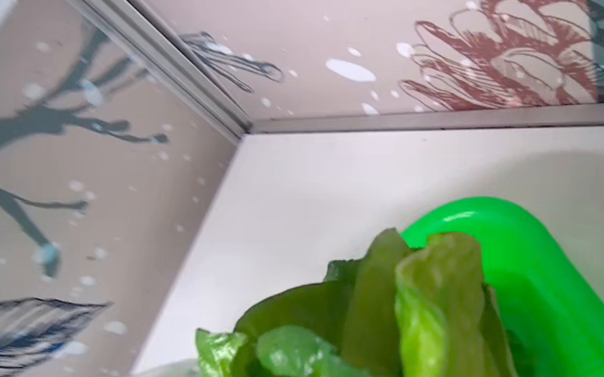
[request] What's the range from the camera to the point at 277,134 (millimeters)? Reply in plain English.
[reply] From the lens, the point at 277,134 is about 725 mm away.
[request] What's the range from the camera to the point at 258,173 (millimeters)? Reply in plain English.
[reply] From the lens, the point at 258,173 is about 702 mm away.
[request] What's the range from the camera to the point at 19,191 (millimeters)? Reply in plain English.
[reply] From the lens, the point at 19,191 is about 635 mm away.
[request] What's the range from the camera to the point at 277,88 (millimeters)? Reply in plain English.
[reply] From the lens, the point at 277,88 is about 706 mm away.
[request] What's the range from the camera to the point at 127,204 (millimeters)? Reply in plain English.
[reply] From the lens, the point at 127,204 is about 721 mm away.
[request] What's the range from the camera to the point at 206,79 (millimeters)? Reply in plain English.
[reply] From the lens, the point at 206,79 is about 765 mm away.
